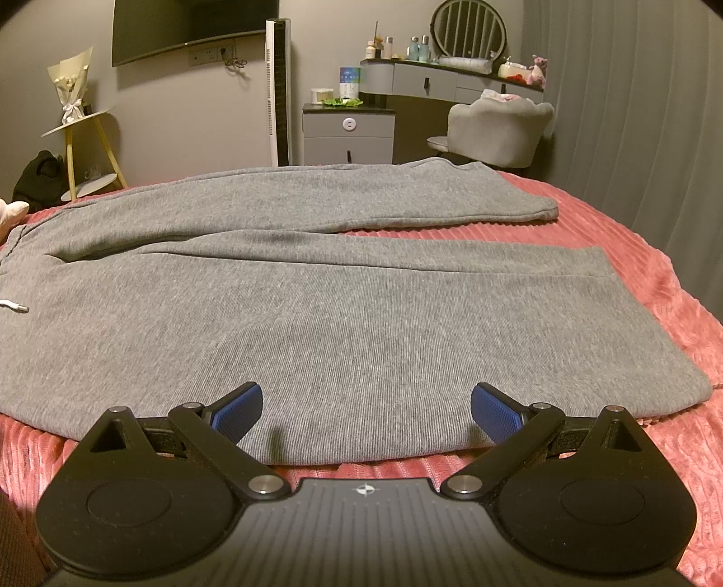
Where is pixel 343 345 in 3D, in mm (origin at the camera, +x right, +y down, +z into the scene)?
(-17, 27, 228)

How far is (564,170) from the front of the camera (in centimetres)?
125.2

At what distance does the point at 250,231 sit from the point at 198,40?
5.780 ft

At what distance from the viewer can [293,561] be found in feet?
0.127

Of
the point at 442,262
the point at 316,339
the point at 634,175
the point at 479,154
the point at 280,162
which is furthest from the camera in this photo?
the point at 280,162

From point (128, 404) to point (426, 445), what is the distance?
193 millimetres

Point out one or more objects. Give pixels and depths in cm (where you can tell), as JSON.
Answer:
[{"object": "vanity desk", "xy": [452, 81], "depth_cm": 122.4}, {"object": "padded chair", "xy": [496, 131], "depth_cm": 114.9}, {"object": "grey cabinet", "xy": [348, 135], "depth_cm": 135.0}, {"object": "yellow side table", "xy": [71, 162]}]

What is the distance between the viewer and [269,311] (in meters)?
0.253

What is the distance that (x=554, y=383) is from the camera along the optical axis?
0.206 metres

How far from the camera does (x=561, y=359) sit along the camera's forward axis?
223mm

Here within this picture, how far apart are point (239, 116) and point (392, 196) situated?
5.398 ft

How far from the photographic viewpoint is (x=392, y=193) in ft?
1.481

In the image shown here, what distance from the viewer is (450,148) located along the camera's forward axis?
4.327 feet

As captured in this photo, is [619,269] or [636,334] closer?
[636,334]

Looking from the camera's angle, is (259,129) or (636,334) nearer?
(636,334)

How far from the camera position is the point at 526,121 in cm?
109.2

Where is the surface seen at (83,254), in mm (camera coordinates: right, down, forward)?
(-362, -65, 311)

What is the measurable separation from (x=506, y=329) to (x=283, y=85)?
159.8 centimetres
